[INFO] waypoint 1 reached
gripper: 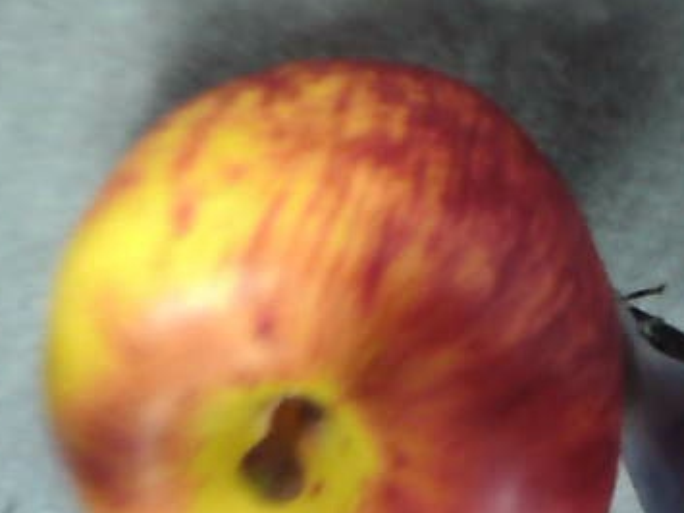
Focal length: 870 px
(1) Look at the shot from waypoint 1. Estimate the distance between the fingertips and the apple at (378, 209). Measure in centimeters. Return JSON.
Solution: {"result_cm": 4.4}
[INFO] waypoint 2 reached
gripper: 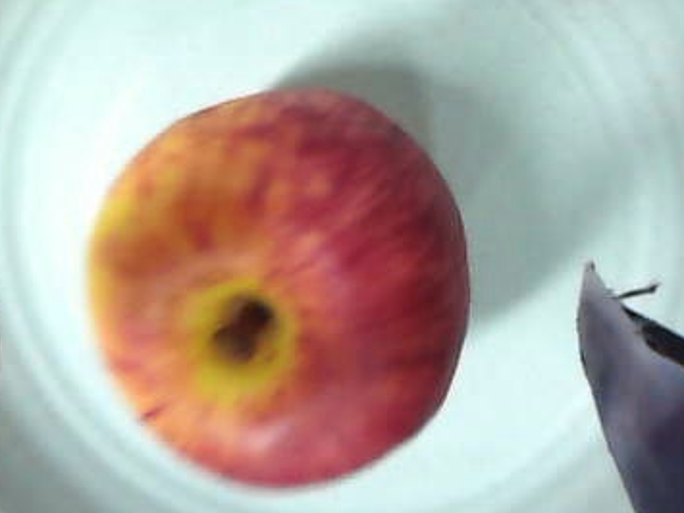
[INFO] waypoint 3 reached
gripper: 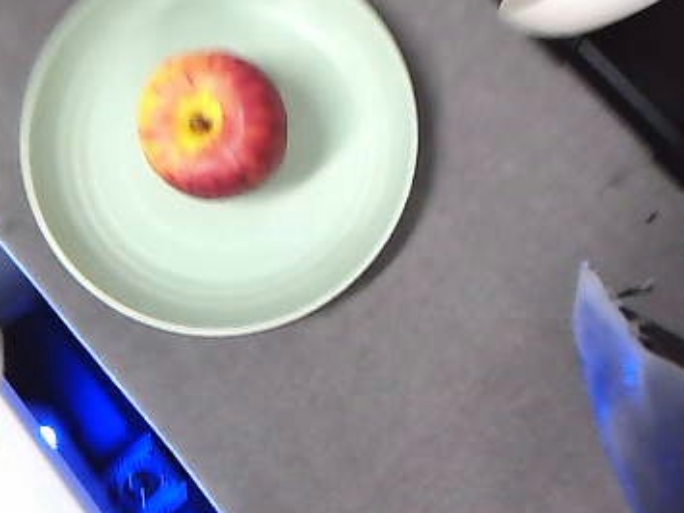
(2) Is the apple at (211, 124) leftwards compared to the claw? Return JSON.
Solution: {"result": true}
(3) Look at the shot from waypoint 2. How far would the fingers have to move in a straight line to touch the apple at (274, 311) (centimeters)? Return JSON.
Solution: {"result_cm": 0.4}
